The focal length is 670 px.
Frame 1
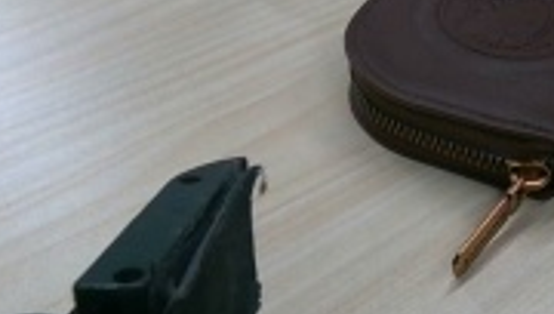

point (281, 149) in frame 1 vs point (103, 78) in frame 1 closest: point (281, 149) in frame 1
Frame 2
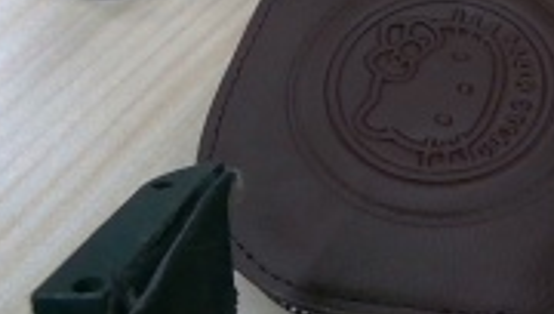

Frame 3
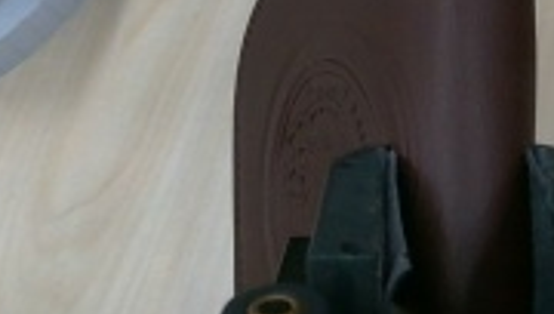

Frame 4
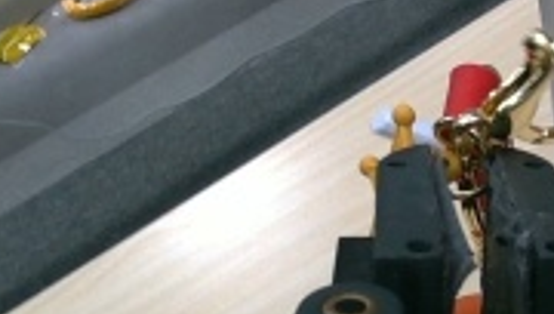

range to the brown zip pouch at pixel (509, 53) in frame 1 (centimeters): 19.1
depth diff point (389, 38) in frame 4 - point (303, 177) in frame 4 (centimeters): 123.0
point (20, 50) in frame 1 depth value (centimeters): 26.7
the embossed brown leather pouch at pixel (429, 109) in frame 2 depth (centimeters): 13.5
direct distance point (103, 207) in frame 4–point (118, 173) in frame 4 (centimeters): 9.6
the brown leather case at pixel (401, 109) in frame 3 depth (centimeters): 10.3
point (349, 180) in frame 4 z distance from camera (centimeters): 38.8
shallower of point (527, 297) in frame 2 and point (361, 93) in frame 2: point (527, 297) in frame 2
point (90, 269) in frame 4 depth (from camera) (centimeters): 41.5
